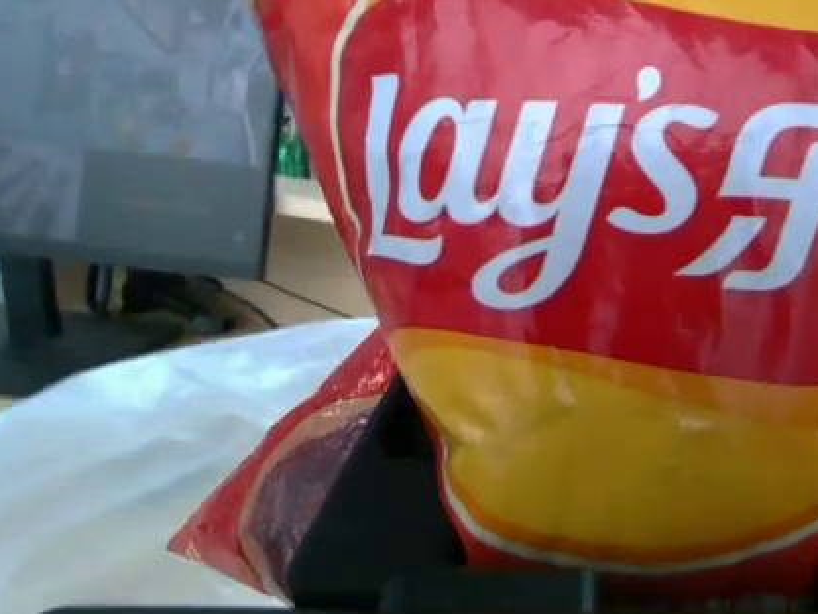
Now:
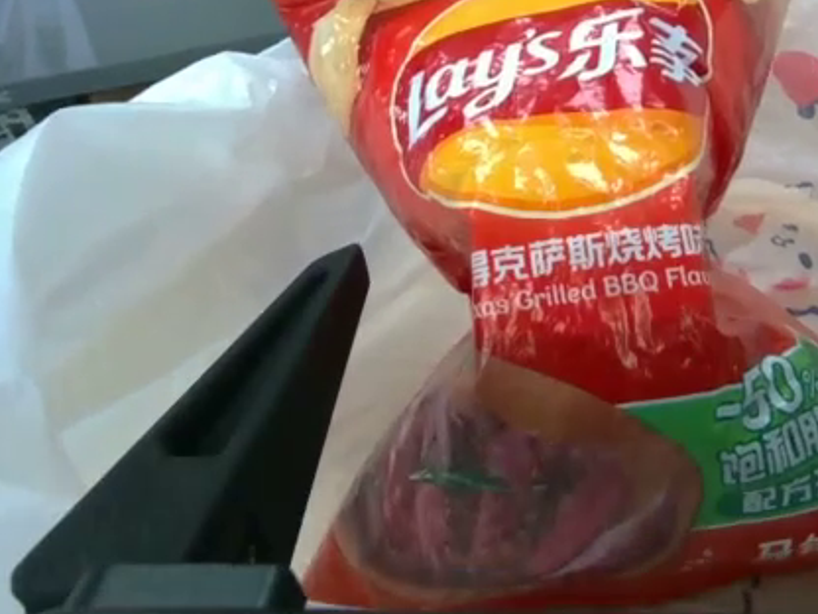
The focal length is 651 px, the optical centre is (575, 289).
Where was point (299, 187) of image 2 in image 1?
[166, 448]
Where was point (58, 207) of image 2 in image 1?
[10, 467]
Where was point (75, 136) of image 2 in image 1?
[40, 425]
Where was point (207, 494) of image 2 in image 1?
on the gripper
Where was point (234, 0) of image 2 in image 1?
[203, 231]
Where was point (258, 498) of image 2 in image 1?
on the gripper
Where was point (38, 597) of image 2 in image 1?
on the gripper
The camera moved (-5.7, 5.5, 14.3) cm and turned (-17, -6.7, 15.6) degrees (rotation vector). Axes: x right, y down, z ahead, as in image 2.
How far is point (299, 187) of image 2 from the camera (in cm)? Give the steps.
Match in image 1: (166, 448)
Lens distortion: small
Without the rotation = (166, 448) rotated by (17, 6.7, -15.6) degrees = (307, 334)
Shift in y = 334 - 187 = 147 px
Pixels from centre = 334 - 289 = 45 px
Depth = (focal length * move down - pixels from centre * move ahead) / shift = (651 * 5.5 - 45 * 14.3) / 147 = (3580.5 - 643.5) / 147 = 2937 / 147 = 20.0 cm
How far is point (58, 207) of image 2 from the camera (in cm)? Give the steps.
Match in image 1: (10, 467)
Lens distortion: small
Without the rotation = (10, 467) rotated by (17, 6.7, -15.6) degrees = (193, 380)
Shift in y = 380 - 207 = 173 px
Pixels from centre = 380 - 289 = 91 px
Depth = (focal length * move down - pixels from centre * move ahead) / shift = (651 * 5.5 - 91 * 14.3) / 173 = (3580.5 - 1301.3) / 173 = 2279.2 / 173 = 13.2 cm
